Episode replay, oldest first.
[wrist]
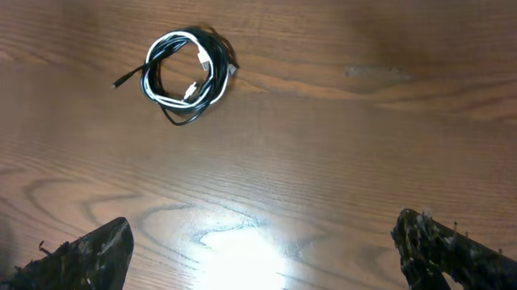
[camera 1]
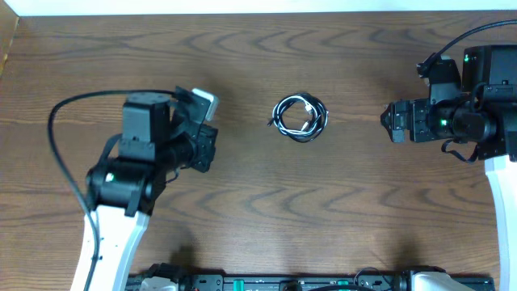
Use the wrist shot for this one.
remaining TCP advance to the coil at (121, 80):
33.9 cm
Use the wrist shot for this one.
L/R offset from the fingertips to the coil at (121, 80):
left: 21.3 cm
